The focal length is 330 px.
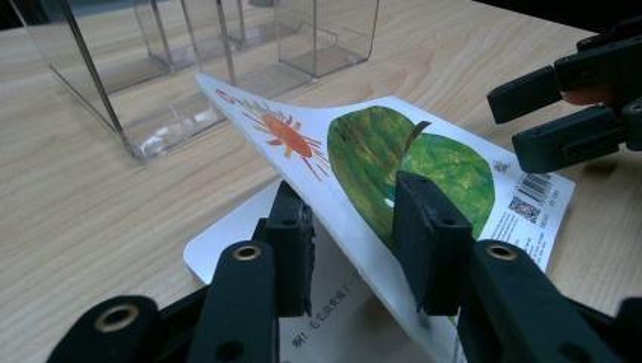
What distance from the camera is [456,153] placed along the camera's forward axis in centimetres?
20.0

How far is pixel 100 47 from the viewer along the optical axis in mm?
332

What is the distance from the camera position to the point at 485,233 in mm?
166

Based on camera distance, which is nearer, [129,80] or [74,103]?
[74,103]

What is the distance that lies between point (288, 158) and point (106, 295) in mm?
117

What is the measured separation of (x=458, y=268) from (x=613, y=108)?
7.86 inches

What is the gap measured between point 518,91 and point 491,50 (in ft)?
0.60

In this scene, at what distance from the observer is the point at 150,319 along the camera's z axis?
5.4 cm

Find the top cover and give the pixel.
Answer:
(379, 152)

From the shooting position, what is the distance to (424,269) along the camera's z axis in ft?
0.25

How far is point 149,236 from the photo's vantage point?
0.17 m

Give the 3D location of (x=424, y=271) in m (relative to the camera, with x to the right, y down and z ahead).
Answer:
(0.024, 0.021, 0.077)

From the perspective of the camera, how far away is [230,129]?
24.2cm

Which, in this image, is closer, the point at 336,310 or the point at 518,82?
the point at 336,310

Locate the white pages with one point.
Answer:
(223,239)

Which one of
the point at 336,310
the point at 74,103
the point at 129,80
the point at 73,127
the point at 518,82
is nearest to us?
the point at 336,310

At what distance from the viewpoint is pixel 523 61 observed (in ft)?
1.14

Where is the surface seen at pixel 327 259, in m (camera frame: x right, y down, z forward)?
(0.003, 0.038, 0.163)

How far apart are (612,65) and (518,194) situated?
90 mm
